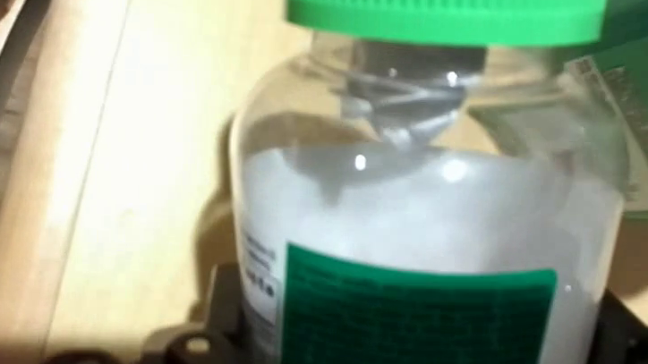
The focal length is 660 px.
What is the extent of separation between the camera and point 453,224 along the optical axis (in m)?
0.11

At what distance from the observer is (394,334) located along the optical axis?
0.374 feet

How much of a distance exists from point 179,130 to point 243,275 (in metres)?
0.12

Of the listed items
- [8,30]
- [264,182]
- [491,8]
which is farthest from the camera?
[8,30]

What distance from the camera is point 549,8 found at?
0.11 metres

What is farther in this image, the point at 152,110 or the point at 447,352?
the point at 152,110

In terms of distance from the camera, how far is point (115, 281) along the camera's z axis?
226mm

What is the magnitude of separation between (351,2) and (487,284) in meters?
0.05

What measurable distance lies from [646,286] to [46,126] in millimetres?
265

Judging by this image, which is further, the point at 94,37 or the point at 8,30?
the point at 8,30

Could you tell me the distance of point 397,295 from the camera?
113mm

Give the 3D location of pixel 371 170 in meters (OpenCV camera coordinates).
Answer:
(0.008, -0.002, 0.114)

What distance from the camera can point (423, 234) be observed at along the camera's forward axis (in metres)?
0.11

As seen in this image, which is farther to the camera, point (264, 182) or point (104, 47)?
point (104, 47)

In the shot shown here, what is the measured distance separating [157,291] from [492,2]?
0.549 feet

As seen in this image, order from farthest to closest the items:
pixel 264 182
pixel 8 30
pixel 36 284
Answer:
pixel 8 30 → pixel 36 284 → pixel 264 182

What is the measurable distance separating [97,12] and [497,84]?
16.5 cm

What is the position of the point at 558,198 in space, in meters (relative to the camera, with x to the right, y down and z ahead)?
(0.040, 0.003, 0.117)

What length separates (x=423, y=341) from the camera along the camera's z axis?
114 mm

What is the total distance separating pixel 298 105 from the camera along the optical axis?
0.12 metres

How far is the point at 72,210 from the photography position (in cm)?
22.3

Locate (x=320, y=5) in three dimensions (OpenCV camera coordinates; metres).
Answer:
(-0.001, -0.029, 0.112)

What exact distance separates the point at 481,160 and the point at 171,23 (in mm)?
162
